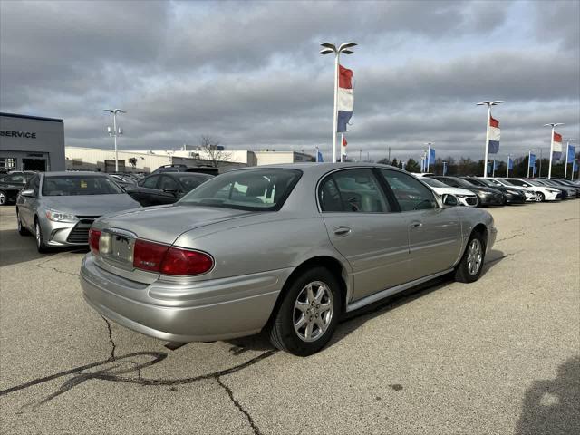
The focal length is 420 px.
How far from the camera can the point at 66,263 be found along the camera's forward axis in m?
6.30

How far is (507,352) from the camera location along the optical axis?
336cm

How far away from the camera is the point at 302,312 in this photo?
10.4 feet

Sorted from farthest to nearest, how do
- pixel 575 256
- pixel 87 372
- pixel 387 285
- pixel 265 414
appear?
pixel 575 256 > pixel 387 285 > pixel 87 372 > pixel 265 414

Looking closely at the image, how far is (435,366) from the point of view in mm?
3100

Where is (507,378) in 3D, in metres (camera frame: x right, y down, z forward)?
(1.52, 1.12, 2.94)

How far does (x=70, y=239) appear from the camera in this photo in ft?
21.4

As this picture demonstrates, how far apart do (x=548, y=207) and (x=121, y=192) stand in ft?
67.7

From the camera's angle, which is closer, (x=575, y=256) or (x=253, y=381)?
(x=253, y=381)

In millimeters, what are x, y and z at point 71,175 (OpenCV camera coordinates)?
(-4195, -808, 8086)

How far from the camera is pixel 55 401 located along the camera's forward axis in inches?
104

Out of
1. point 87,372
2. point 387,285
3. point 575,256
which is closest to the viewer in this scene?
point 87,372

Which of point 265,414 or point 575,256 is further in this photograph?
point 575,256

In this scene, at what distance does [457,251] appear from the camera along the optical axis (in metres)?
4.93

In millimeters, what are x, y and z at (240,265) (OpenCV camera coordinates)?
(-322, 310, 2750)

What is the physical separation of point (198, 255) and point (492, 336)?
2.66 metres

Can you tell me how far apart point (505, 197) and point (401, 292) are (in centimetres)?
1900

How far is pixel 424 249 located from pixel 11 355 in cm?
375

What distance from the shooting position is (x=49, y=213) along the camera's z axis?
656 centimetres

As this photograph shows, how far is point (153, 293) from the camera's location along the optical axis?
106 inches

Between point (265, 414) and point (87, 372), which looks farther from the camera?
point (87, 372)

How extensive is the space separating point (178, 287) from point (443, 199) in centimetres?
344

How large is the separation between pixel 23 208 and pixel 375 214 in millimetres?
7410
